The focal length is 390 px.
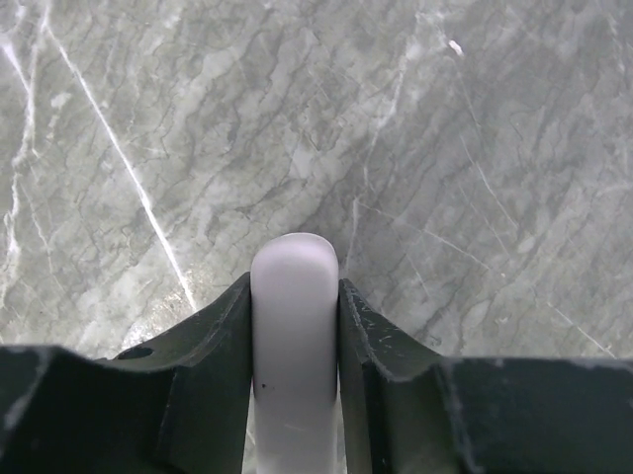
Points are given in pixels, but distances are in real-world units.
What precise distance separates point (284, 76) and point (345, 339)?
0.119m

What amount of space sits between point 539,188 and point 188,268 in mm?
163

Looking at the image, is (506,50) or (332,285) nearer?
(332,285)

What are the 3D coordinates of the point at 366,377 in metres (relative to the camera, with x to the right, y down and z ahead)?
(0.009, 0.025, 0.069)

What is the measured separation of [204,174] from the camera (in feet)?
0.551

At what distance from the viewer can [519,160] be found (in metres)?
0.177

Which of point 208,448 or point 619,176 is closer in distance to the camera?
point 208,448

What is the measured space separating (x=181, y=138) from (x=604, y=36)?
0.200m

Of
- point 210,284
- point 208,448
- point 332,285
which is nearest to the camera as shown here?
point 208,448

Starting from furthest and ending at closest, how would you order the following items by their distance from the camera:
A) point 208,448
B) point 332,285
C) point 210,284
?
1. point 210,284
2. point 332,285
3. point 208,448

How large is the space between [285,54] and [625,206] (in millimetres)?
173

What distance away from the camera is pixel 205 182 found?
16.8cm

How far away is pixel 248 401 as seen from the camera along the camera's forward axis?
0.406 feet

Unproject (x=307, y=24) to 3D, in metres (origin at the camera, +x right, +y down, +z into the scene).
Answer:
(-0.004, -0.096, 0.170)

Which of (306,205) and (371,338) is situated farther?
(306,205)

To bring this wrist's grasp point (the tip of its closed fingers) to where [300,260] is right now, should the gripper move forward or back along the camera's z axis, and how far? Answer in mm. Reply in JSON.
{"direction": "back", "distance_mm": 29}

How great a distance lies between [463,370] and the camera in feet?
0.113

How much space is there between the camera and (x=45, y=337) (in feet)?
0.539

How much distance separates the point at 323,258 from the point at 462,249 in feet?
0.273

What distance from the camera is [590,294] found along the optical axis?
179mm

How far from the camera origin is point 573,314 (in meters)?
0.178

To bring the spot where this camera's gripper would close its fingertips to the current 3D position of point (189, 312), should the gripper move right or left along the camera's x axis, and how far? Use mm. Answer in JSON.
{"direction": "left", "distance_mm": 49}

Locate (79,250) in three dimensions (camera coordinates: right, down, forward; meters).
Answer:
(-0.101, 0.005, 0.165)

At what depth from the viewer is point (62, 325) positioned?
16.5 centimetres

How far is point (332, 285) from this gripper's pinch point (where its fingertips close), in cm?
3.0

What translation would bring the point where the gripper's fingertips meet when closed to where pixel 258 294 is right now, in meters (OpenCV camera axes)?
(-0.012, 0.000, -0.028)

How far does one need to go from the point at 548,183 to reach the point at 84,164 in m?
0.207
